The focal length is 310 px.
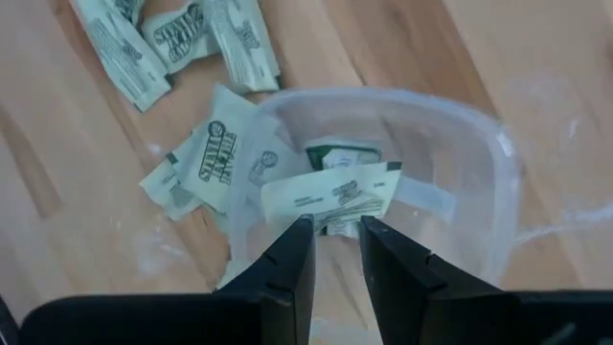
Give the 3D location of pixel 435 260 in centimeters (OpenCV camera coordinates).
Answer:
(2.9, 2.0, 7.2)

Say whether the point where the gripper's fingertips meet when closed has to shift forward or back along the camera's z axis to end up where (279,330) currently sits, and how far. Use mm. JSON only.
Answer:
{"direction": "back", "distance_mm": 61}

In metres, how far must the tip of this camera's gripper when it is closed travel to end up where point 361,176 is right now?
0.031

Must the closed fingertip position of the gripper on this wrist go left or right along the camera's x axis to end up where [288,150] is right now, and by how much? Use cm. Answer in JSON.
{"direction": "left", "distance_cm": 2.2}

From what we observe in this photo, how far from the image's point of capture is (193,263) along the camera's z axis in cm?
19.4

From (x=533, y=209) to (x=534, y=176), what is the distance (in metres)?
0.014

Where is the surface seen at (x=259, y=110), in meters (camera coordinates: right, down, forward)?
(-0.025, -0.030, 0.149)

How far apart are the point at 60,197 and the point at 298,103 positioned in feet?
0.640

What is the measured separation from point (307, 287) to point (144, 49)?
0.157 metres

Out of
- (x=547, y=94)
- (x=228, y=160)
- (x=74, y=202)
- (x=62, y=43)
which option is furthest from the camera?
(x=74, y=202)

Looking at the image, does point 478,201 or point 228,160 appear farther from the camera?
point 228,160

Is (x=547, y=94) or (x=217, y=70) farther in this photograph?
(x=217, y=70)

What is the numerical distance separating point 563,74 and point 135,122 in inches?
8.43

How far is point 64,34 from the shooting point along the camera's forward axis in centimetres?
18.9

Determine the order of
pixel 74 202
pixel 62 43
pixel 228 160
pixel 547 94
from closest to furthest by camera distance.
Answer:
pixel 547 94 → pixel 228 160 → pixel 62 43 → pixel 74 202

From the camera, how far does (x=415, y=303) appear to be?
63mm

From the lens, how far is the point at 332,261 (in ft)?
0.539

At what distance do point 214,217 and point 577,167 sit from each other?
0.555 ft

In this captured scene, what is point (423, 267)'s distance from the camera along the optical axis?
0.068 m

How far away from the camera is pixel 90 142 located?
0.201 metres

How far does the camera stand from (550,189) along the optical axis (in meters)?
0.127

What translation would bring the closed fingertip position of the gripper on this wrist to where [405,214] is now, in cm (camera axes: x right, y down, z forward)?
(3.4, 0.1, 3.8)

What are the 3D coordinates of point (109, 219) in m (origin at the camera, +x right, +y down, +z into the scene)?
(-0.137, 0.032, 0.210)

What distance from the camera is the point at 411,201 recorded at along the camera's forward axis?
145 mm

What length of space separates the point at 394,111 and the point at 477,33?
0.044 m

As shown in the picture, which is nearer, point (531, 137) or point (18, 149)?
point (531, 137)

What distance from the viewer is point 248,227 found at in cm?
17.1
